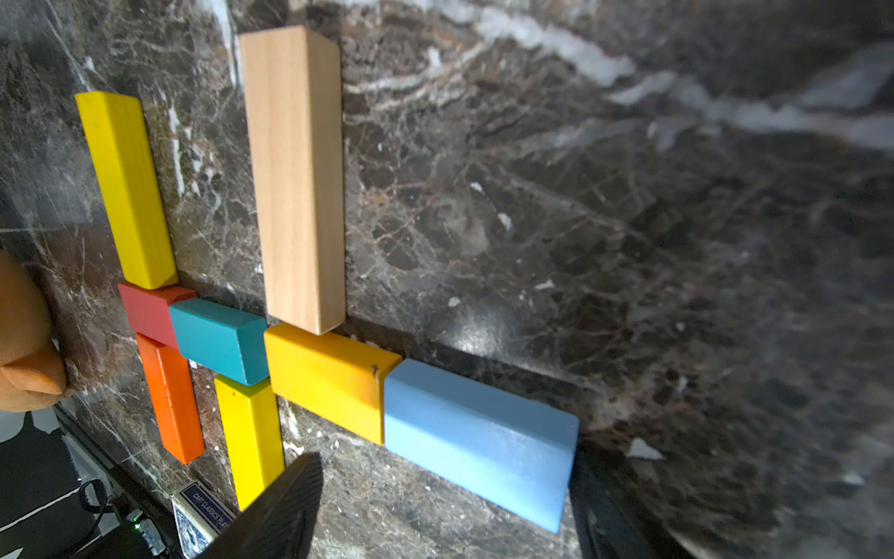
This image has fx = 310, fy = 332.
- tool tip to the dull yellow block at (x=249, y=416) along axis: 5 cm
- distance from fingertips to the light blue block at (x=495, y=441): 2 cm
- the dull yellow block at (x=249, y=416) horizontal side vs hand: left
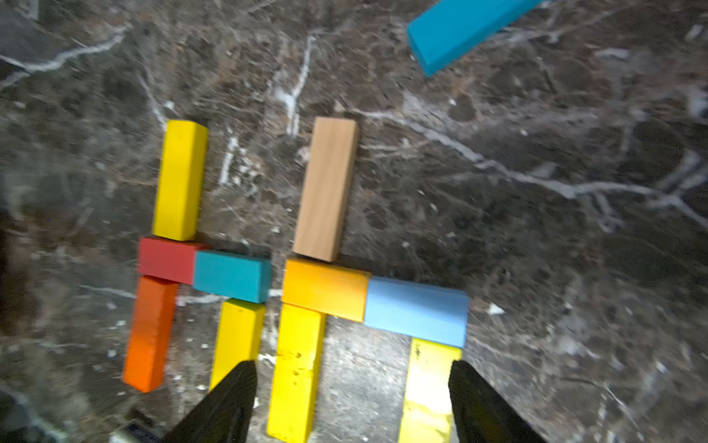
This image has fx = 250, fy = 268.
- tool tip to the light blue block at (x=421, y=311) along axis: 5 cm
- distance from fingertips to the dull yellow block at (x=242, y=314): 12 cm
- the light blue block at (x=421, y=311) horizontal side vs hand: right
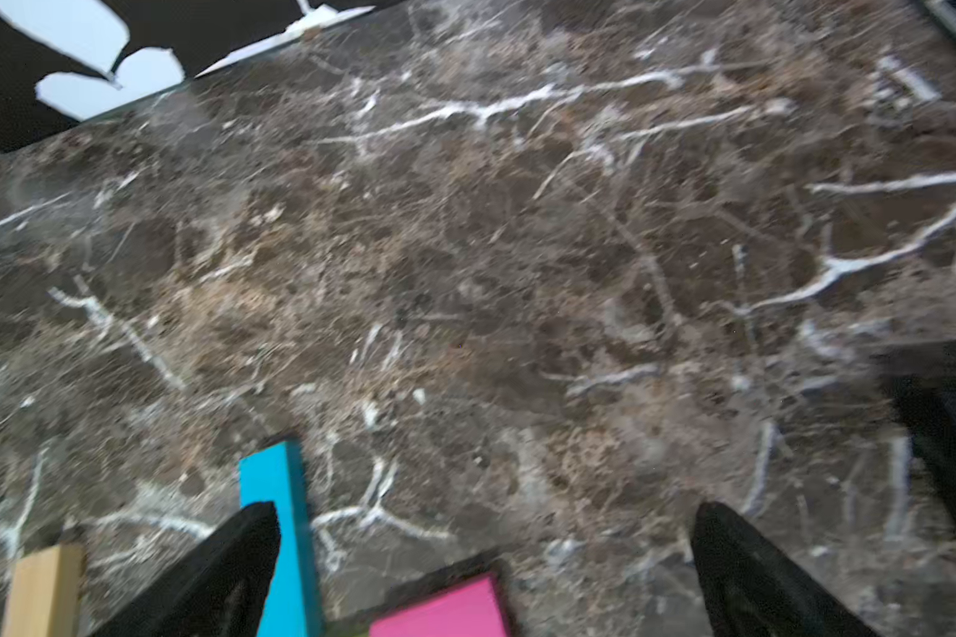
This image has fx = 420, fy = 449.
- tool tip to the pink block along axis: 4 cm
- the pink block horizontal side vs hand: left
